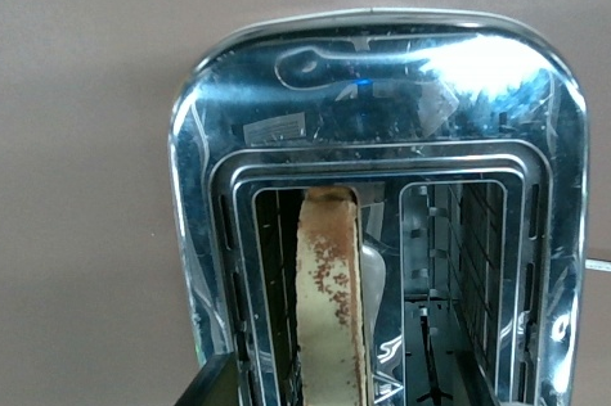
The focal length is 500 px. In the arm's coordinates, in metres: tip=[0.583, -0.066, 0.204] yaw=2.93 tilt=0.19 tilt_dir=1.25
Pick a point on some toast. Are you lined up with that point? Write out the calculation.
Toast: at (329, 329)
Going straight down, the gripper lands at: (344, 370)
Gap right in the picture ≈ -0.003 m
Gap up in the picture ≈ 0.018 m
Picture right, in the arm's axes = (cos(yaw), sin(yaw)) = (cos(2.93), sin(2.93)) = (-0.978, 0.210)
Picture up, in the arm's axes = (-sin(yaw), cos(yaw)) = (-0.210, -0.978)
Move = gap right × picture right + gap up × picture up = -0.003 × (-0.978, 0.210) + 0.018 × (-0.210, -0.978) = (-0.001, -0.018) m
New position = tip + move = (0.583, -0.066) + (-0.001, -0.018) = (0.582, -0.084) m
Length of the move = √((-0.001)² + (-0.018)²) = 0.018 m
Lined up (within 0.02 m)? 0.018 < 0.02, so yes
